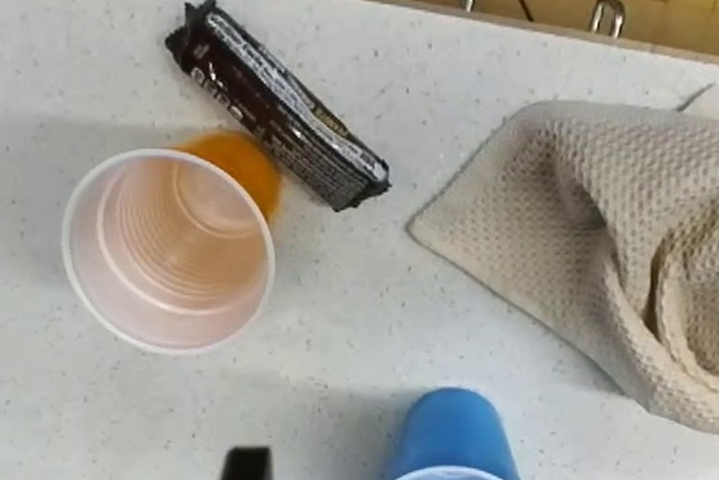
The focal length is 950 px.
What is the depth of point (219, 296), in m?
0.455
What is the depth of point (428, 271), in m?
0.512
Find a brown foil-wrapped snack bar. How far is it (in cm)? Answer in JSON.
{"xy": [223, 58], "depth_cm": 45.3}
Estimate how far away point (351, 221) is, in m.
0.505
